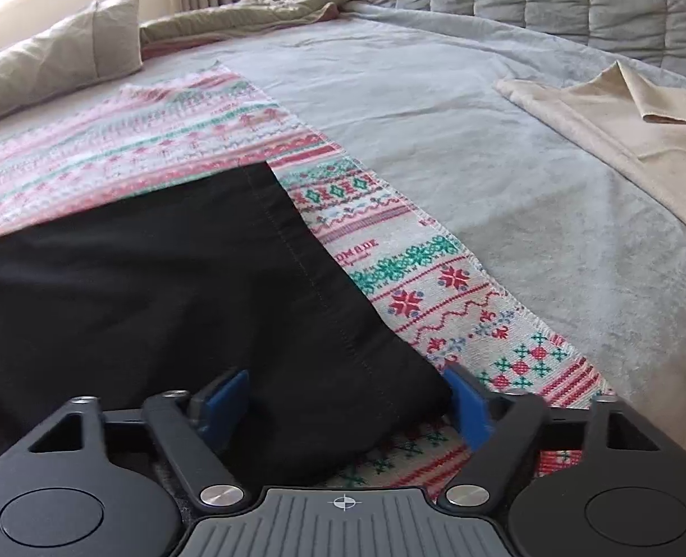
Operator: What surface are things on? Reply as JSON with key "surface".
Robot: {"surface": "bed"}
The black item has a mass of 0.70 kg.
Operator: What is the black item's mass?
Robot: 0.70 kg
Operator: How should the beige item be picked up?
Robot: Pinch a raised fold and lift gently.
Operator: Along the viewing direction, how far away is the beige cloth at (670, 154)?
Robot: About 28.9 centimeters.
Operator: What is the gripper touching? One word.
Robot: Fabric
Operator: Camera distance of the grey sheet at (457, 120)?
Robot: Roughly 37.8 centimeters.
